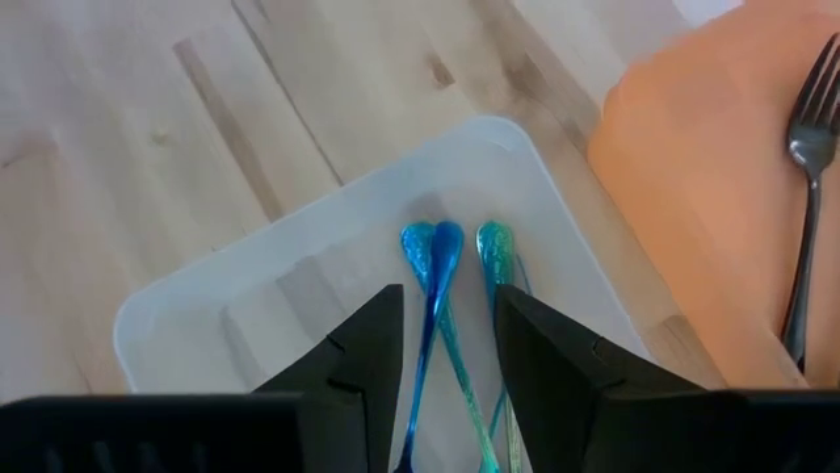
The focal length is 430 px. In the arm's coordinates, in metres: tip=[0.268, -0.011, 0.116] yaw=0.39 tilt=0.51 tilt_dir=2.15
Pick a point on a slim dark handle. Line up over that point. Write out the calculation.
Slim dark handle: at (797, 306)
Where the gripper would land: (461, 301)
Gap right in the picture ≈ 0.173 m
Gap up in the picture ≈ -0.002 m
Picture right, in the arm's axes = (cos(yaw), sin(yaw)) = (cos(0.39), sin(0.39)) = (0.925, 0.380)
Picture up, in the arm's axes = (-sin(yaw), cos(yaw)) = (-0.380, 0.925)
Move = gap right * picture right + gap up * picture up = 0.173 * (0.925, 0.380) + (-0.002) * (-0.380, 0.925) = (0.161, 0.064) m
Goal = tip + move = (0.268, -0.011) + (0.161, 0.064) = (0.429, 0.053) m
Length of the move = sqrt(0.161^2 + 0.064^2) = 0.173 m
Lined up already (within 0.02 m)? 0.173 >= 0.02, so no
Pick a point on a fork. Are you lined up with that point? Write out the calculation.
Fork: at (815, 117)
Where the gripper would land: (461, 301)
Gap right in the picture ≈ 0.191 m
Gap up in the picture ≈ 0.098 m
Picture right, in the arm's axes = (cos(yaw), sin(yaw)) = (cos(0.39), sin(0.39)) = (0.925, 0.380)
Picture up, in the arm's axes = (-sin(yaw), cos(yaw)) = (-0.380, 0.925)
Move = gap right * picture right + gap up * picture up = 0.191 * (0.925, 0.380) + 0.098 * (-0.380, 0.925) = (0.139, 0.163) m
Goal = tip + move = (0.268, -0.011) + (0.139, 0.163) = (0.407, 0.152) m
Length of the move = sqrt(0.139^2 + 0.163^2) = 0.214 m
Lined up (within 0.02 m)? 0.214 >= 0.02, so no
